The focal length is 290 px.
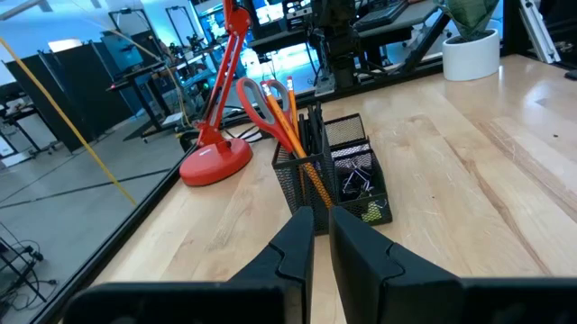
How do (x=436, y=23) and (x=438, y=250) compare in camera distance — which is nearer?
(x=438, y=250)

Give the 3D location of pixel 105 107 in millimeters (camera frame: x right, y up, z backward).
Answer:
(-3079, 954, -4790)

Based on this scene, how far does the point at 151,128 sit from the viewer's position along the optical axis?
14.814 ft

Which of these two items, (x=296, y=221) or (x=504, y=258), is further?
(x=504, y=258)

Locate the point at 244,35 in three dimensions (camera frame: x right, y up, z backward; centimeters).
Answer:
(-8.8, 24.5, -55.0)

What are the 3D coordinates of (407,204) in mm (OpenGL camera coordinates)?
(132, -45, -328)

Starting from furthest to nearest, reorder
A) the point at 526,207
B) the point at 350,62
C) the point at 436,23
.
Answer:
the point at 350,62
the point at 436,23
the point at 526,207

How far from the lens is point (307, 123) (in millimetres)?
336

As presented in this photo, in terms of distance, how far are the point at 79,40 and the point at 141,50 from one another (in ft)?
4.735

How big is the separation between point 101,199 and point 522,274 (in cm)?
336.3

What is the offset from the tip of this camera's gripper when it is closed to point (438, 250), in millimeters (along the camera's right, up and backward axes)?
(124, -59, -155)

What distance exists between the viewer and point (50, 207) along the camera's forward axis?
3097 millimetres

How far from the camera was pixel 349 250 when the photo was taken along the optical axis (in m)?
0.078

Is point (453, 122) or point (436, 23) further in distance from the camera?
point (436, 23)

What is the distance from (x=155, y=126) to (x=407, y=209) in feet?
14.566

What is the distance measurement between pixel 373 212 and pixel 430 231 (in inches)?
2.23

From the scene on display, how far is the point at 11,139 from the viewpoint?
494.2cm

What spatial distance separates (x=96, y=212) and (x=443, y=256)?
3032 mm

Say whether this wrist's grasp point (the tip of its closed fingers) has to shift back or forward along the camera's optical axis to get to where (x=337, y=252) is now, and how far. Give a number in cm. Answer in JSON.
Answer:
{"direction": "back", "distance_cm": 1.9}

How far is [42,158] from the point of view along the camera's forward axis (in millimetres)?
5166

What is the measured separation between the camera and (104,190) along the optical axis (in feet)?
9.981

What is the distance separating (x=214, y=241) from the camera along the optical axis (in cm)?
38.0

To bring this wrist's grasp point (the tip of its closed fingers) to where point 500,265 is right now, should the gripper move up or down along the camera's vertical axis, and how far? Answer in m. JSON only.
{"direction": "down", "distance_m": 0.062}

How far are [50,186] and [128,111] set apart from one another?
179.5cm

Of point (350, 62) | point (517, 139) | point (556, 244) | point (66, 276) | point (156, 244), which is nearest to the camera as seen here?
point (556, 244)

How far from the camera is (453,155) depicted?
379 millimetres

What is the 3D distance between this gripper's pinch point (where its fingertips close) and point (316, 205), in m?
0.196
